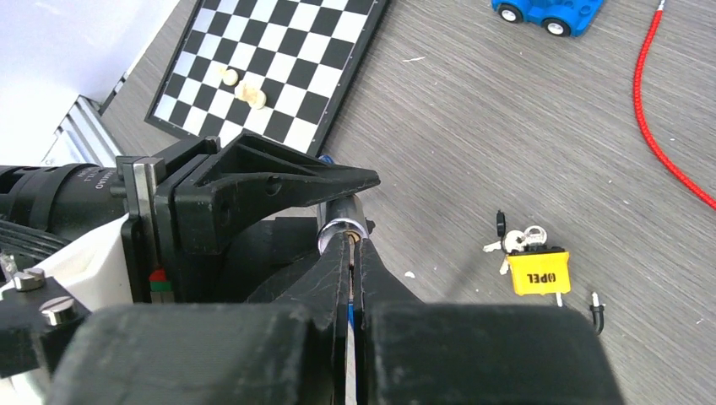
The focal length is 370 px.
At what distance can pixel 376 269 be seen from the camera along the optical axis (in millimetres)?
106

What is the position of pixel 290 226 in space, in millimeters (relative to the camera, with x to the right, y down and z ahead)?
(-39, 13, 205)

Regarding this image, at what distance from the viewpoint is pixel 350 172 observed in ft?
0.67

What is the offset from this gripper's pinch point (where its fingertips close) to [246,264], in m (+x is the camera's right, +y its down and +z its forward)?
(-0.050, 0.012, 0.022)

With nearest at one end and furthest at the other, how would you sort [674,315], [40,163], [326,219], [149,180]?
1. [149,180]
2. [326,219]
3. [674,315]
4. [40,163]

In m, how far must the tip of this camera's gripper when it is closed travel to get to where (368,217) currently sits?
0.26

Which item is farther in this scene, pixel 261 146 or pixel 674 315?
pixel 674 315

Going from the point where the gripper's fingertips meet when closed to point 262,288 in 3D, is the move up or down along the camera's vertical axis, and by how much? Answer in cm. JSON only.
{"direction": "down", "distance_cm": 1.9}

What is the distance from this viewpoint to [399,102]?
41.5 cm

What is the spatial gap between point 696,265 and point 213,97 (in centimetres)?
55.5

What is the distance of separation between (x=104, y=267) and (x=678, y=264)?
38.3 cm

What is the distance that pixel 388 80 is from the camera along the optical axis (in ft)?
1.39

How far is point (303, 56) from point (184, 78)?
206 millimetres

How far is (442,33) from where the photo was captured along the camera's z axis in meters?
0.41

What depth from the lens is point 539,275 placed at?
0.31 m

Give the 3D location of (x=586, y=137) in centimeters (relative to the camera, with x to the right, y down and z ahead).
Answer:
(20.9, -6.2, 33.4)

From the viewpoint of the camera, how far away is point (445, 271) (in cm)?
36.5

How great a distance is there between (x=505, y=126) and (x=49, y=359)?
37.5 centimetres

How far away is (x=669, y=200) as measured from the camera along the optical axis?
0.30 m

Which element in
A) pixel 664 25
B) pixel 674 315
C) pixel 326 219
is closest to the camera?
pixel 326 219

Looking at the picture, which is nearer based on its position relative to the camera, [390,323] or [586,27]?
[390,323]

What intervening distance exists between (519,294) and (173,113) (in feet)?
1.68

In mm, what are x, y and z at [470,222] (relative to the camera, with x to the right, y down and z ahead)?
(110, 18, 363)

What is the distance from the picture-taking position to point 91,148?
0.63 meters

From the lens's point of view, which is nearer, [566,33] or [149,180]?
[149,180]

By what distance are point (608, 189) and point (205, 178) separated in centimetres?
33.6

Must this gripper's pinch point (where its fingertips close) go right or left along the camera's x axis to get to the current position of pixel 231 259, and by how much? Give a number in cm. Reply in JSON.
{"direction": "left", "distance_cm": 5.8}
